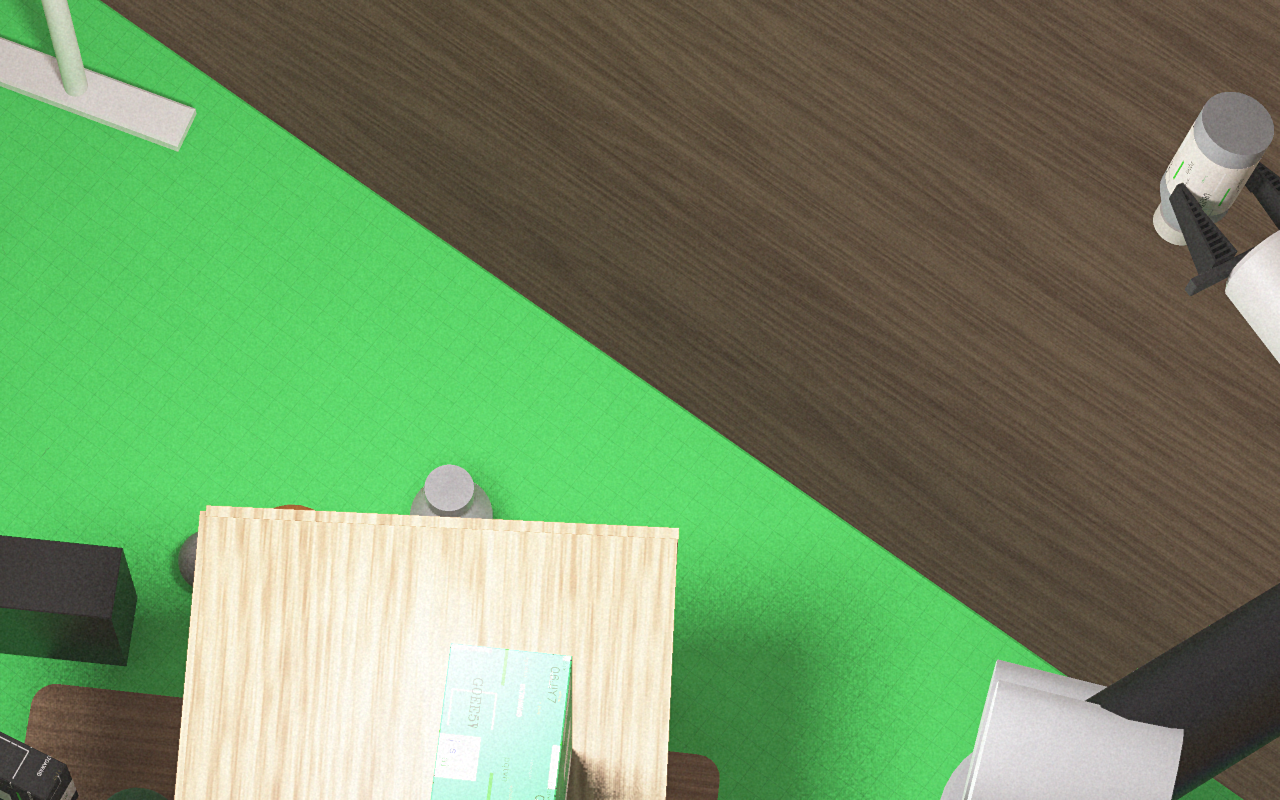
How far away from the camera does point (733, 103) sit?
3.646 meters

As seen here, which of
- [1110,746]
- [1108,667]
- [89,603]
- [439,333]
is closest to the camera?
[1110,746]

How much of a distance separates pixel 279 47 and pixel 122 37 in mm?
830

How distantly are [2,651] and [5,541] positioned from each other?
101 millimetres

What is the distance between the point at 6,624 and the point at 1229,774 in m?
1.209

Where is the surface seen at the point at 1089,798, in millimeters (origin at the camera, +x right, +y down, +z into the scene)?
(239, 212, 2242)

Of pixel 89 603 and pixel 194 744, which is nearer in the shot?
pixel 194 744

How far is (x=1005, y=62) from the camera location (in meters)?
3.664

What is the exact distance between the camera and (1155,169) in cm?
362.9

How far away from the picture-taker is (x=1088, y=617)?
11.418 feet

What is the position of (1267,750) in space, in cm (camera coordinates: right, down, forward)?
(51.3, 28.7, 344.1)

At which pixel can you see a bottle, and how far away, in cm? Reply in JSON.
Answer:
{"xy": [1215, 159], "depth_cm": 243.0}

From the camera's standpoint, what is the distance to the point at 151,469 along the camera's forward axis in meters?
2.720

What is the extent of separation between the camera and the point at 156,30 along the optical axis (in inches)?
144.25

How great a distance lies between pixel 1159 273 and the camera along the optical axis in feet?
11.791

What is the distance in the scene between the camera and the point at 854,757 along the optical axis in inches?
104.59

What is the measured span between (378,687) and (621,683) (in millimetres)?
137

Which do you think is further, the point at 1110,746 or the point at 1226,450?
the point at 1226,450
